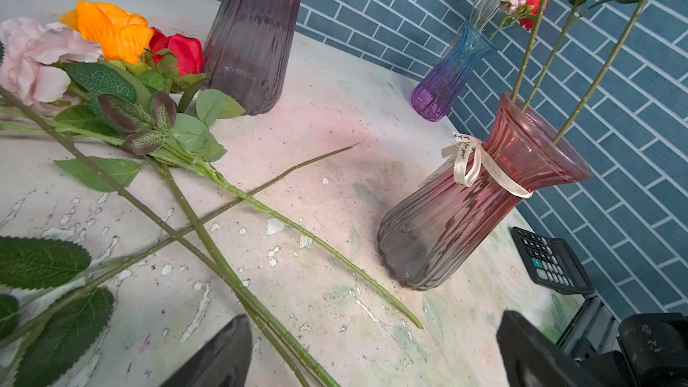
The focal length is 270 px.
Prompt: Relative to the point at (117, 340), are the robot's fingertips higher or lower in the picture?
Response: higher

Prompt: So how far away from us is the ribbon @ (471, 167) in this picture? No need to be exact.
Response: 243 mm

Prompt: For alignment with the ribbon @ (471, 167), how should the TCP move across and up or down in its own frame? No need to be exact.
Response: 89 mm right; 22 mm down

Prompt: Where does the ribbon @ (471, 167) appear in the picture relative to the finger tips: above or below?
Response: above

